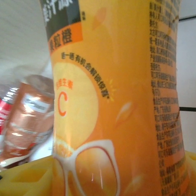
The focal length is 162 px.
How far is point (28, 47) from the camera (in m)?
0.25
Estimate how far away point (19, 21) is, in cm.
22.4
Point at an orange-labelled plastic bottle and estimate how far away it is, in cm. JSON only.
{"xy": [114, 102], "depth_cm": 5.2}
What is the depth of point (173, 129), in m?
0.06
